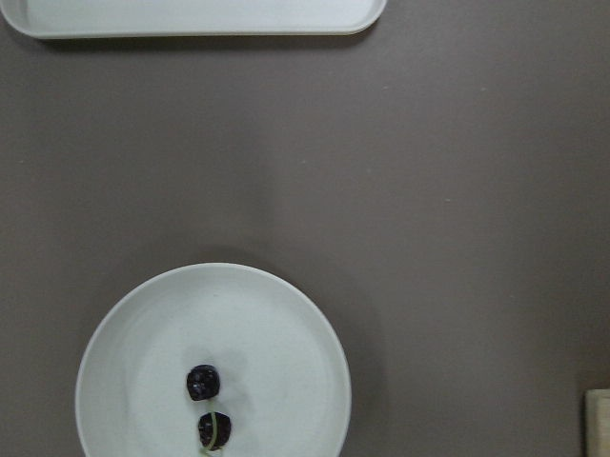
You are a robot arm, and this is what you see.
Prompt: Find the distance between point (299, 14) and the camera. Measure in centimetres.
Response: 35.5 centimetres

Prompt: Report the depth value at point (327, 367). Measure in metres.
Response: 0.335 metres

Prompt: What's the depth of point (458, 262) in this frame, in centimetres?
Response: 35.1 centimetres

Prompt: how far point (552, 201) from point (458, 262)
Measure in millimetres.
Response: 90 millimetres

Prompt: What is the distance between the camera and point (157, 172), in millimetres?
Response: 352 millimetres

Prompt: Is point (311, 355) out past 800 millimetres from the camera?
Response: no

